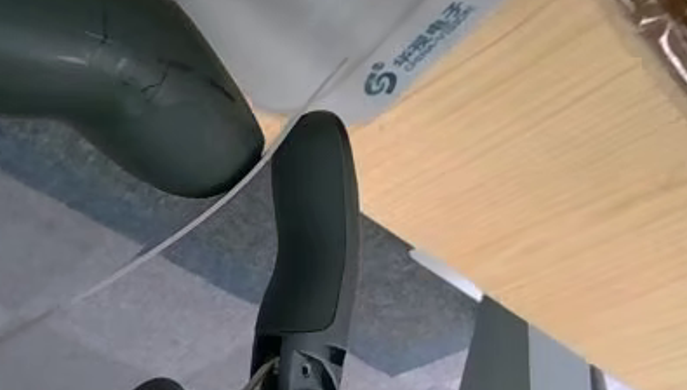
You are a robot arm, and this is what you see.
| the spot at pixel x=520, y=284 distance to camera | 33.8 centimeters |
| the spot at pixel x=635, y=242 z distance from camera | 31.4 centimeters |
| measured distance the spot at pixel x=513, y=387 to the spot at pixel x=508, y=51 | 117.2 centimeters |
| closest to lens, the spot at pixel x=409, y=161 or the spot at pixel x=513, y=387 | the spot at pixel x=409, y=161 |
